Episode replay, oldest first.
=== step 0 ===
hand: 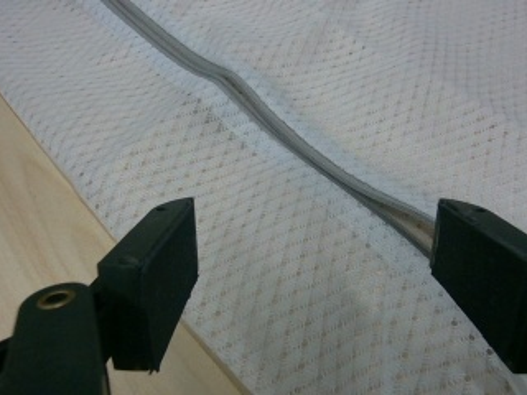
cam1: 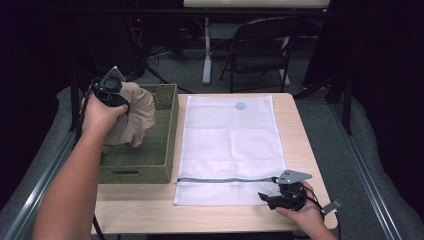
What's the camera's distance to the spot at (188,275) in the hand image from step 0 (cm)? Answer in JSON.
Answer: {"answer_cm": 9}
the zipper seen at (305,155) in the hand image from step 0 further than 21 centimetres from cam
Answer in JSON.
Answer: {"answer": false}
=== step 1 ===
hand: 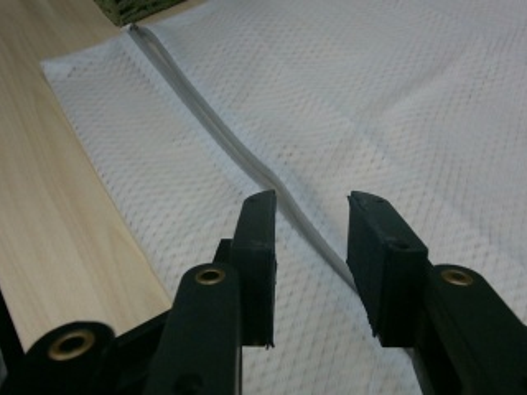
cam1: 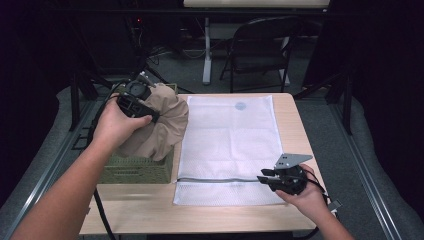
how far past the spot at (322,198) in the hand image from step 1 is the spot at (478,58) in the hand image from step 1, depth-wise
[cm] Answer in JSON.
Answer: {"answer_cm": 6}
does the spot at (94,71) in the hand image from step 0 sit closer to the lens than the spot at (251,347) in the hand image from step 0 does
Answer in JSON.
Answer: {"answer": false}
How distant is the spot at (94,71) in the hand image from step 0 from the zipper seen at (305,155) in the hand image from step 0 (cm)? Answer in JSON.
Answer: {"answer_cm": 13}
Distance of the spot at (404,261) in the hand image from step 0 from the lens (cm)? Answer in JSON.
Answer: {"answer_cm": 13}
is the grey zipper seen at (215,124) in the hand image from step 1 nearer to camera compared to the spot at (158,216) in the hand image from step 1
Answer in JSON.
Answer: {"answer": false}
